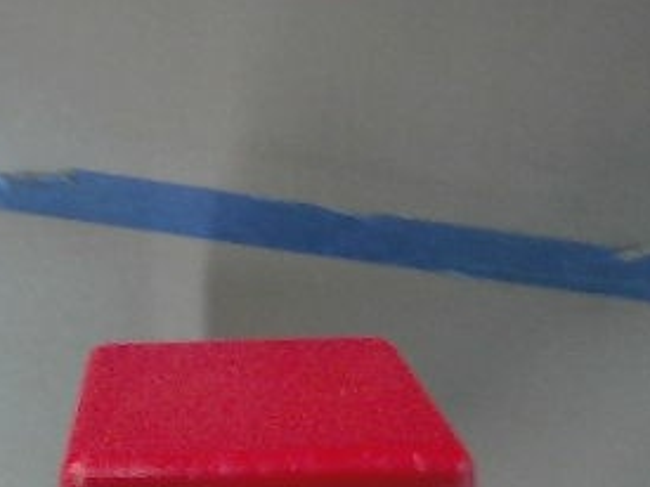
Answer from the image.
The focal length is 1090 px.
Prompt: Could you estimate how far point 471,60 is from the camera? Answer in millimeters.
Response: 210 mm

Prompt: From the camera, how far is point 268,46? Answer in millimeters.
Response: 203 mm

Prompt: What's the z-distance of point 436,93 from the camera? Answer in millimeters.
Response: 210 mm

Prompt: Estimate, in the real 3D scene, the distance from point 570,280 to point 36,114. Answer in millimeters.
Response: 108 mm

Prompt: does the camera sit more than 100 mm from point 476,391
Response: yes

Prompt: What's the z-distance of point 41,31 from the camera? Answer in millimeters.
Response: 197 mm

Prompt: does point 570,280 sit further than 170 mm away from the lens
Response: yes

Prompt: What depth does the camera see point 36,114 at? Answer in millimeters.
Response: 199 mm

